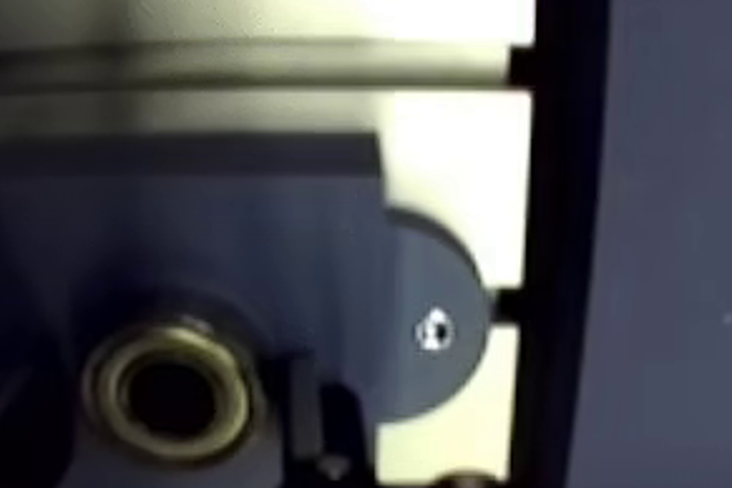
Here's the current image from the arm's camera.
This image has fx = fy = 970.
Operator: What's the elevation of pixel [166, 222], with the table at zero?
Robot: 2.2 centimetres
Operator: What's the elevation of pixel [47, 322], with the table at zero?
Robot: 2.2 centimetres
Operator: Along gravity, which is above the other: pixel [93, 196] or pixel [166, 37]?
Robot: Pixel [93, 196]
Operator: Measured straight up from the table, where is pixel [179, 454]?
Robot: 3.2 centimetres
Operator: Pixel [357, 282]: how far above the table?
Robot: 2.0 centimetres
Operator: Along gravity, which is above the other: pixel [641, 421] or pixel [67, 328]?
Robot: Pixel [67, 328]
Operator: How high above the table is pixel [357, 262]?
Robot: 2.0 centimetres
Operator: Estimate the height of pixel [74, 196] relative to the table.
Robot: 2.2 centimetres
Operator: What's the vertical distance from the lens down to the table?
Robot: 17.2 centimetres
